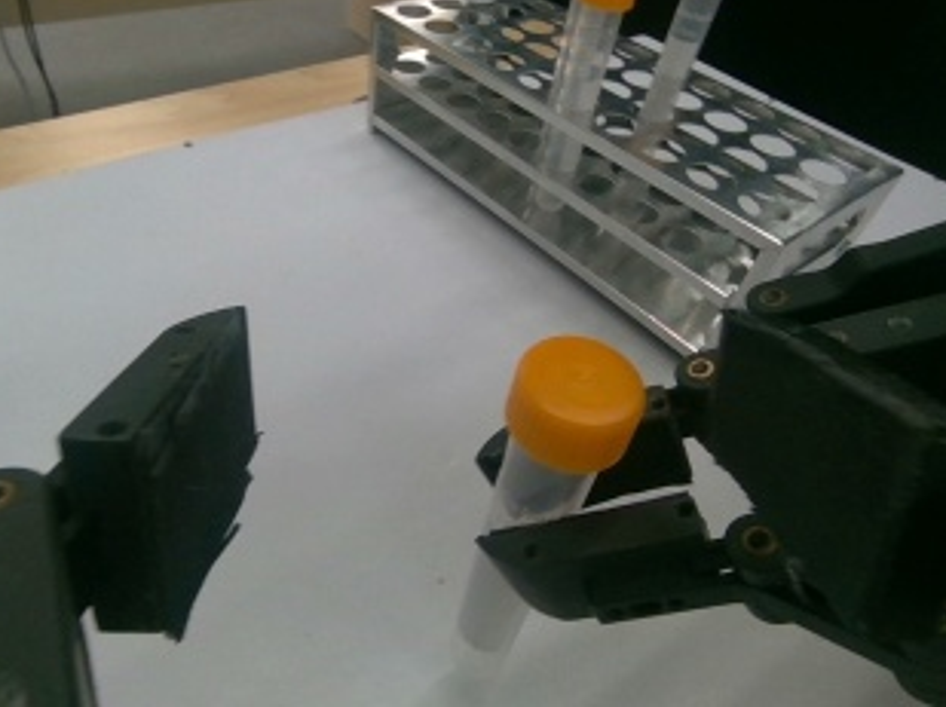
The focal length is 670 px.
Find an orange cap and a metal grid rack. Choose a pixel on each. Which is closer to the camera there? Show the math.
Orange cap: at (577, 396), depth ≈ 10.3 cm
Metal grid rack: at (699, 215), depth ≈ 26.6 cm
Compare the depths: 10.3 < 26.6
Closer to the camera: orange cap
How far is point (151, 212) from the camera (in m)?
0.329
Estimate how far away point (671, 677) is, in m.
0.194
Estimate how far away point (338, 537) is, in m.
0.218
